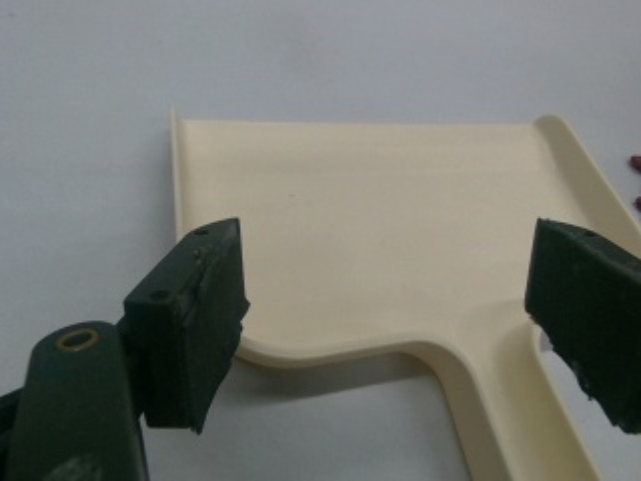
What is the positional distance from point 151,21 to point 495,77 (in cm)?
18.1

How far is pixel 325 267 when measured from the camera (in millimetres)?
151

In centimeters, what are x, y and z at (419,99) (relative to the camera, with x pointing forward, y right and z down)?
(21.4, 5.0, -7.0)

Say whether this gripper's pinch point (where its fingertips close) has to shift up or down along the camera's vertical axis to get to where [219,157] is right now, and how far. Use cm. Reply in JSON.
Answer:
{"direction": "up", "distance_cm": 3.4}

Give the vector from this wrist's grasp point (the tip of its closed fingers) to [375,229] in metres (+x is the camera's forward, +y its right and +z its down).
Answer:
(0.053, 0.005, -0.006)

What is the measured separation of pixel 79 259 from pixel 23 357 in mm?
31

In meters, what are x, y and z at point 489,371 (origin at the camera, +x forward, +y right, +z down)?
(0.141, 0.056, 0.044)

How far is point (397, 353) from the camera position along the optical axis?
13.9 cm

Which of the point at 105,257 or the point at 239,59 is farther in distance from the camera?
the point at 239,59

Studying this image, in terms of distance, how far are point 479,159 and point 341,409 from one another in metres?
0.131

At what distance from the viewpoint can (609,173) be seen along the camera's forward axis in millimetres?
212

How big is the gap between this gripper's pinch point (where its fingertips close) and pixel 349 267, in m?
0.043

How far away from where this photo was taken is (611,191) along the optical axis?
0.583 feet

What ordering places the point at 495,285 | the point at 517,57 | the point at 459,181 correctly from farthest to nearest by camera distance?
the point at 517,57
the point at 459,181
the point at 495,285

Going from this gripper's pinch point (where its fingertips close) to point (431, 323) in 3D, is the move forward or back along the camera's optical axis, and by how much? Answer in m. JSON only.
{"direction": "forward", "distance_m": 0.036}

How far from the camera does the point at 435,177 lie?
185mm

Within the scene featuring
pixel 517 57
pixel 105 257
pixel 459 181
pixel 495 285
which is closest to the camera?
pixel 105 257

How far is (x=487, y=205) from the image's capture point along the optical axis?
182mm

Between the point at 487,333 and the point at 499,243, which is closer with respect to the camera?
the point at 487,333

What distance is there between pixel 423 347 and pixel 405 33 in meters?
0.190

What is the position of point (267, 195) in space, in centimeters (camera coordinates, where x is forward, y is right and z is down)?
(16.4, -1.9, -1.7)

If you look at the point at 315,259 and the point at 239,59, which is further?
the point at 239,59

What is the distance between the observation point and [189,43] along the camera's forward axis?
0.203 m

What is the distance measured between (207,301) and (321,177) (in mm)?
106

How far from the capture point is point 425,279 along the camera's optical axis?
0.156 m

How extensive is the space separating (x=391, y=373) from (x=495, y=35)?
0.755ft

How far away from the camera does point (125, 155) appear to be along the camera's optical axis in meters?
0.162
